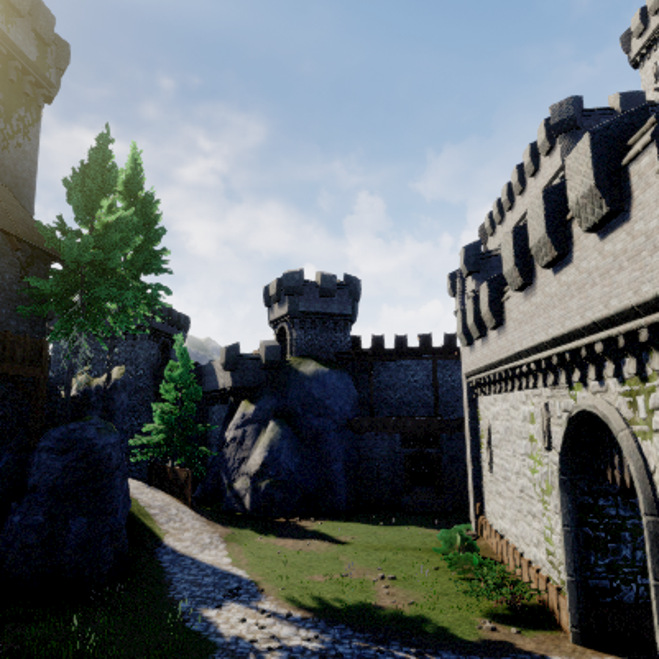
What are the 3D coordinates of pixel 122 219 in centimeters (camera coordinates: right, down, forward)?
(-919, -486, 2264)

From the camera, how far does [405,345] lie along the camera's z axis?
4541 centimetres

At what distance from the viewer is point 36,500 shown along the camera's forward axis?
17.8 meters

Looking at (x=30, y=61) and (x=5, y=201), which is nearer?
(x=5, y=201)

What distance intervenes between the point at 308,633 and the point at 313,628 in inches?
15.3

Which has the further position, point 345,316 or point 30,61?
point 345,316

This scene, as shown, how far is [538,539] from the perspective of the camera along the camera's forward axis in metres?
18.9

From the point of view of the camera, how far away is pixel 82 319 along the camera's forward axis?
20.1 metres

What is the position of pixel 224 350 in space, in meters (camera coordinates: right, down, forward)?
(-8.27, 1.67, 40.43)

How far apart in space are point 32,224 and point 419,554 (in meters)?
23.7

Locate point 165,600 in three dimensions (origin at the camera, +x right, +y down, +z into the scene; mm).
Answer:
(-5773, 9463, 18072)

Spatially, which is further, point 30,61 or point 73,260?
point 30,61

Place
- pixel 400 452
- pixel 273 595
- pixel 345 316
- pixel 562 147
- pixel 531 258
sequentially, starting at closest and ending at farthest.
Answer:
pixel 531 258, pixel 273 595, pixel 562 147, pixel 400 452, pixel 345 316

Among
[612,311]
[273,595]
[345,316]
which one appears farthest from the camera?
[345,316]

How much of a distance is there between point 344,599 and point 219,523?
1211 centimetres

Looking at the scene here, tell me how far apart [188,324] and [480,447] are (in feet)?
135

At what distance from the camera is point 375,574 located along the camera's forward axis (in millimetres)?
21383

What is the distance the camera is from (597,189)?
36.2ft

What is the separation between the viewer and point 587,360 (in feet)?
44.6

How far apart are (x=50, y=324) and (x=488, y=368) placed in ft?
145

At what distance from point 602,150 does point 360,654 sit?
44.8 feet

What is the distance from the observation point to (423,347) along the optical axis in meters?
45.3

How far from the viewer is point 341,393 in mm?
37981
